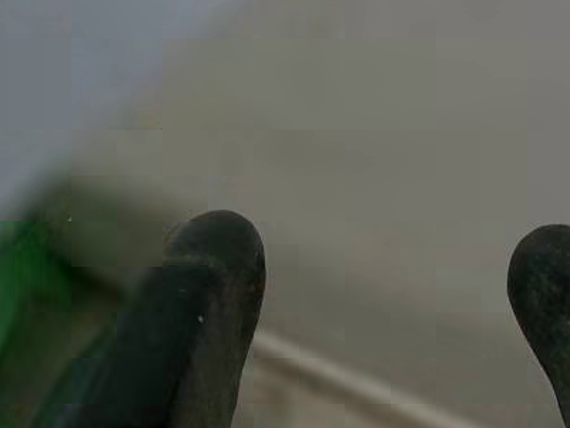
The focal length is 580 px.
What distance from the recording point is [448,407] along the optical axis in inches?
26.64

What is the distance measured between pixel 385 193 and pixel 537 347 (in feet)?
1.089

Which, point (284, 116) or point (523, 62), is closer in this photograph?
point (523, 62)

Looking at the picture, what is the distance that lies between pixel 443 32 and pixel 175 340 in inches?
10.70

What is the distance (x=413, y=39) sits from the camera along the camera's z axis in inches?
12.14

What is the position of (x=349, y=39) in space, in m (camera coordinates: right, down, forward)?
(0.037, -0.101, 0.332)

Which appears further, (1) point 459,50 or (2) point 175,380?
(1) point 459,50

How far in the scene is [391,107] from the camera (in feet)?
1.165

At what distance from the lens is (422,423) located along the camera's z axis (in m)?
0.741

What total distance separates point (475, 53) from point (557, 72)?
4.3 cm

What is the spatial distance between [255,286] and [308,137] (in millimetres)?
331

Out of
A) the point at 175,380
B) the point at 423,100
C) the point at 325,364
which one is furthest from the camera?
the point at 325,364

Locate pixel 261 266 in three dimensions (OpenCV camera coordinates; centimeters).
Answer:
(-0.4, 0.9, 10.2)

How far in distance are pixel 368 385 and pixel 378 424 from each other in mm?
86

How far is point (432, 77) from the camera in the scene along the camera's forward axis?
0.321m

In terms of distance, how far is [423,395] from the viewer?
27.20 inches

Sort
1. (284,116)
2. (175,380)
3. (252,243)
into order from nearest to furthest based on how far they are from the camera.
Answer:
(175,380) → (252,243) → (284,116)

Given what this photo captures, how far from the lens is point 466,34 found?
0.949 feet

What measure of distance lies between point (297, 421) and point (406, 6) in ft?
2.333

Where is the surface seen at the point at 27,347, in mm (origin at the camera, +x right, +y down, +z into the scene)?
(-396, 206, 953)

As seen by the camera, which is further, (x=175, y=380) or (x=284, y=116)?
(x=284, y=116)

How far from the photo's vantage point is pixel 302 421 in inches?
34.26

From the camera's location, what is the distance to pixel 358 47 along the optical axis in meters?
0.334
